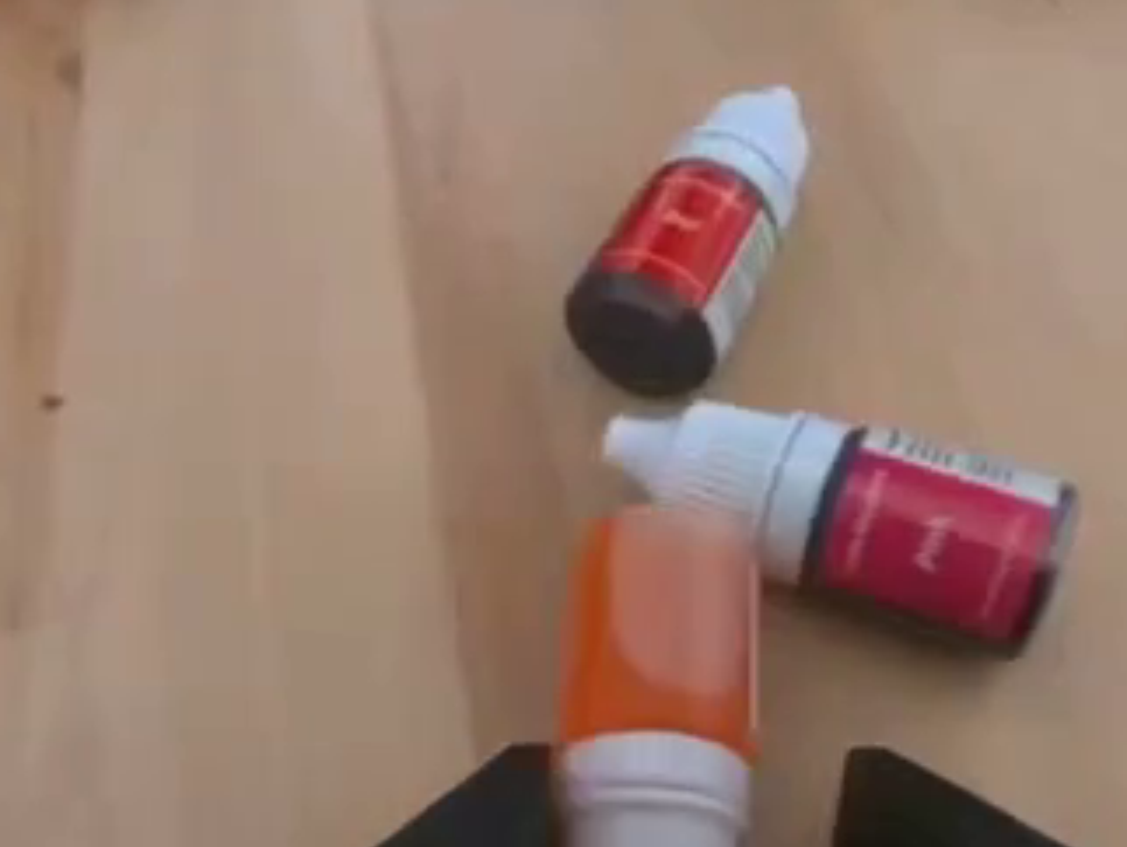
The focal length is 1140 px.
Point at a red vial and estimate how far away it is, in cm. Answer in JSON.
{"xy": [687, 246], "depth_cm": 12.3}
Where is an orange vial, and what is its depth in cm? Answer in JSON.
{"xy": [652, 673], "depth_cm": 9.6}
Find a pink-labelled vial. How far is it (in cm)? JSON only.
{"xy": [908, 516], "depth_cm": 10.6}
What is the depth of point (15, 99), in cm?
16.6
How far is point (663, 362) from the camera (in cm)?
12.8
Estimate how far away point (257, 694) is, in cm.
11.6
